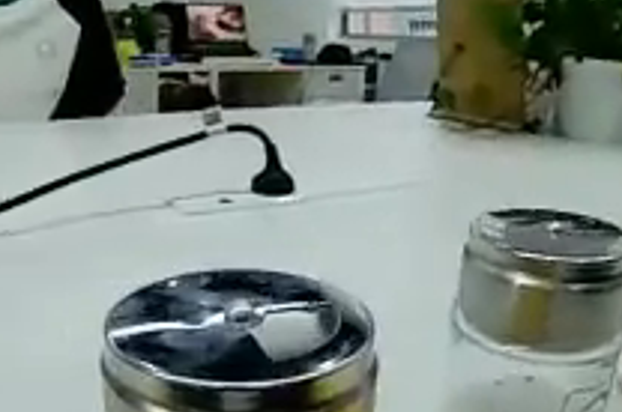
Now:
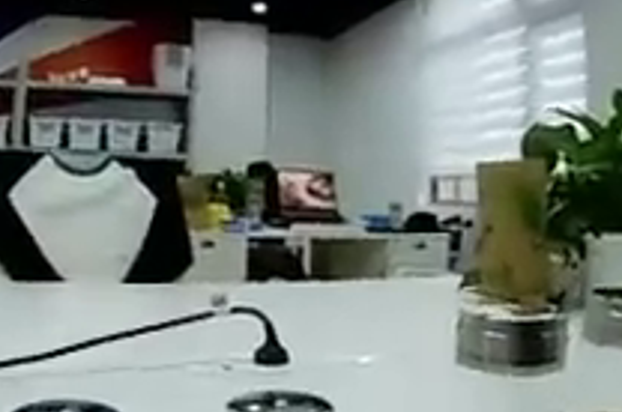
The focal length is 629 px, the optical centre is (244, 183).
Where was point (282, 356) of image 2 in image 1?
[286, 184]
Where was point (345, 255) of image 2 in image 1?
[257, 87]
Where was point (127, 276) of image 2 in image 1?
[54, 113]
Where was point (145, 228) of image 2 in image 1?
[70, 59]
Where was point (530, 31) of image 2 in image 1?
out of view
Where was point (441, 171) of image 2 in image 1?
[352, 4]
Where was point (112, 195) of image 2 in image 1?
[31, 25]
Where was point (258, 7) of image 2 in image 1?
out of view
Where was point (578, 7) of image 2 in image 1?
out of view
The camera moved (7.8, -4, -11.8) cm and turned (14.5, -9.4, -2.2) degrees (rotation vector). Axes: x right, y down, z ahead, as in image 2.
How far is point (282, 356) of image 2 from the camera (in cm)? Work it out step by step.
Match in image 1: (286, 184)
Lens distortion: small
With the camera's turn undone = (286, 184) rotated by (-14.5, 9.4, 2.2) degrees = (392, 353)
Shift in x = 392 − 282 = 110 px
Pixels from centre = 392 − 244 = 148 px
Depth = (focal length × move right − pixels from centre × move ahead) / shift = (629 × 7.8 − 148 × (-11.8)) / 110 = (4906.2 − (-1746.4)) / 110 = 6652.6 / 110 = 60.5 cm
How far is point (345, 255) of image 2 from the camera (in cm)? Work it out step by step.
Match in image 1: (257, 87)
Lens distortion: small
With the camera's turn undone = (257, 87) rotated by (-14.5, 9.4, 2.2) degrees = (362, 250)
Shift in x = 362 − 345 = 17 px
Pixels from centre = 362 − 244 = 118 px
Depth = (focal length × move right − pixels from centre × move ahead) / shift = (629 × 7.8 − 118 × (-11.8)) / 17 = (4906.2 − (-1392.4)) / 17 = 6298.6 / 17 = 370.5 cm
